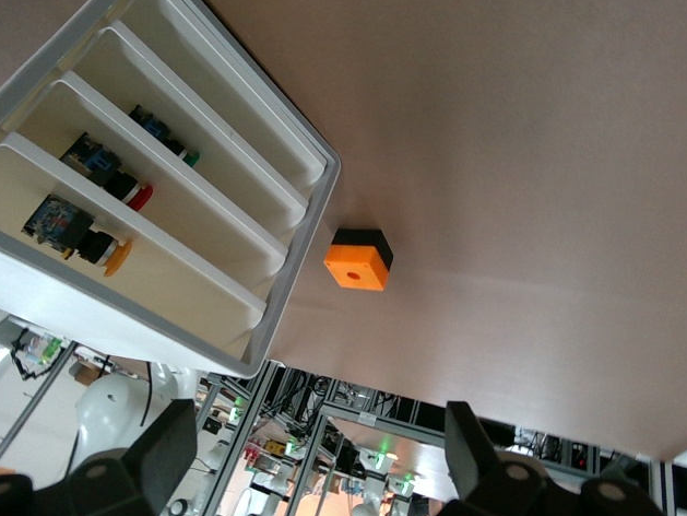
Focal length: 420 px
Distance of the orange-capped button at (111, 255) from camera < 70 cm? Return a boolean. true
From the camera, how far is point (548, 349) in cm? Point (548, 349) is at a depth of 77.9 cm.
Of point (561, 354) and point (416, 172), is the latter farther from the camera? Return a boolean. false
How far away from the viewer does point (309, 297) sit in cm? Relative to the camera, point (309, 297) sits at a depth of 93.6 cm.
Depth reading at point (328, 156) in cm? The camera sees point (328, 156) at a depth of 52.2 cm.
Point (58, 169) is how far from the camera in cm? Point (58, 169) has a depth from the camera of 30.6 cm.
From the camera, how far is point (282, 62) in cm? Point (282, 62) appears at a camera distance of 44.5 cm.
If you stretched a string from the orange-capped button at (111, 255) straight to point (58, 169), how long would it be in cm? The distance from the orange-capped button at (111, 255) to point (58, 169) is 9.5 cm.
